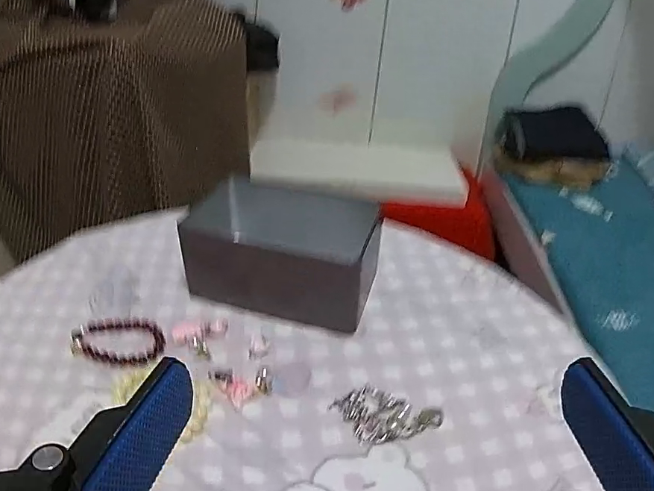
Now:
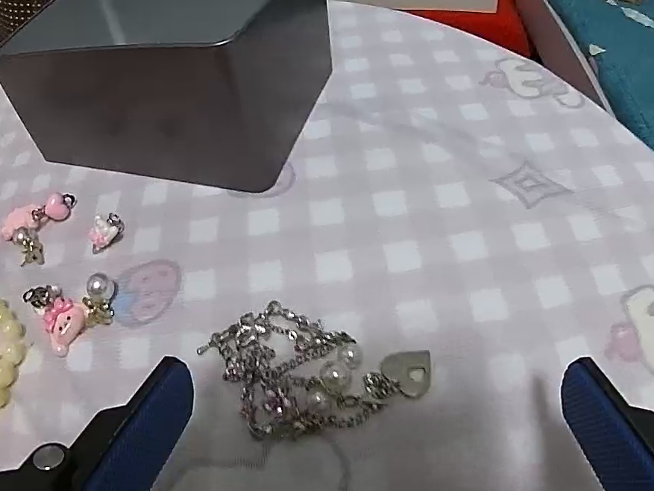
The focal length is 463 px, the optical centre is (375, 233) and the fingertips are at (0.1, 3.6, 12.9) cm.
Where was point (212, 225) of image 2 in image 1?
[324, 349]
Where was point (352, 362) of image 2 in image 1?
[406, 412]
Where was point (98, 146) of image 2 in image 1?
[240, 297]
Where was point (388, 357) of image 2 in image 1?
[422, 410]
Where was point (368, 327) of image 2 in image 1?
[411, 398]
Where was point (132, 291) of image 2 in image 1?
[281, 378]
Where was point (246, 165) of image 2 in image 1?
[345, 320]
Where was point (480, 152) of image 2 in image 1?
[461, 320]
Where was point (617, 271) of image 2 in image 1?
[533, 376]
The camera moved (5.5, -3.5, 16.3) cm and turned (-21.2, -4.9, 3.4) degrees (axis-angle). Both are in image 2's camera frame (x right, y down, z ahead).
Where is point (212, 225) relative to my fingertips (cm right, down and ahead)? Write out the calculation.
Match in image 1: (324, 349)
Lens distortion: small
Corrected for the turn = (324, 349) rotated by (21.2, 4.9, -3.4) degrees = (367, 176)
Shift in x = 367 - 212 = 155 px
Pixels from centre = 367 - 375 = -8 px
Depth = (focal length * move right - pixels from centre * move ahead) / shift = (463 * 5.5 - (-8) * 16.3) / 155 = (2546.5 - (-130.4)) / 155 = 2676.9 / 155 = 17.3 cm
Right of the camera: about -6.4 cm
Down from the camera: about -0.3 cm
From the fingertips = (right, down, depth) - fingertips = (-6.4, -0.3, 17.3) - (0.1, 3.6, 12.9) = (-6.5, -3.9, 4.4) cm
Would the fingertips close on that exact spot? no
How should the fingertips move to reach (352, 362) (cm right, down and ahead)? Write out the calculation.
Match in image 1: (406, 412)
Lens distortion: too large to triangulate
Depth: about 13.7 cm
Right of the camera = (x - centre x) * depth / focal length = (352 - 375) * 13.7 / 463 = -0.7 cm
Down from the camera = (y - centre y) * depth / focal length = (362 - 233) * 13.7 / 463 = 3.8 cm
From the fingertips = (right, down, depth) - fingertips = (-0.7, 3.8, 13.7) - (0.1, 3.6, 12.9) = (-0.8, 0.2, 0.8) cm
Would the fingertips close on that exact spot? maybe
